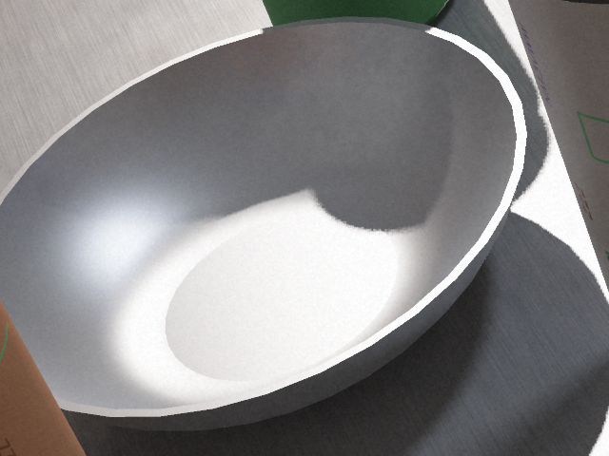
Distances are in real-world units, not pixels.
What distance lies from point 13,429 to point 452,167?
0.20m

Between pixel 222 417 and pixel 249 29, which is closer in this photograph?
pixel 222 417

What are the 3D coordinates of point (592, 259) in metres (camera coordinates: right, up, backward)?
(0.087, -0.010, -0.726)

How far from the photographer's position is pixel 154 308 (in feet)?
2.53

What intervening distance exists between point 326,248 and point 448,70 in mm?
69

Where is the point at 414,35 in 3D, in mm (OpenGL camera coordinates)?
(35, 62, -773)

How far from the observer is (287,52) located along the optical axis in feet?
2.62

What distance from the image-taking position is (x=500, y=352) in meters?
0.71

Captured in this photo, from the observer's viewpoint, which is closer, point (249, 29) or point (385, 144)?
point (385, 144)

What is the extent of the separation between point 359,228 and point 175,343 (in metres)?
0.07

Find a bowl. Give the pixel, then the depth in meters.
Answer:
(259, 220), 0.789 meters

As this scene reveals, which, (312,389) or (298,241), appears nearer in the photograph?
(312,389)

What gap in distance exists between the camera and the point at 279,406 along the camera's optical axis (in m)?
0.67

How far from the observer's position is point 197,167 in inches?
31.60

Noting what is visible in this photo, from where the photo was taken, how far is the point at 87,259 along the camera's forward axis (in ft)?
2.57

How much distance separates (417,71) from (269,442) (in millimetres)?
139

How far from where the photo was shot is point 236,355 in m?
0.74

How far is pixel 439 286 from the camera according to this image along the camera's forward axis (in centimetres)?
67.1
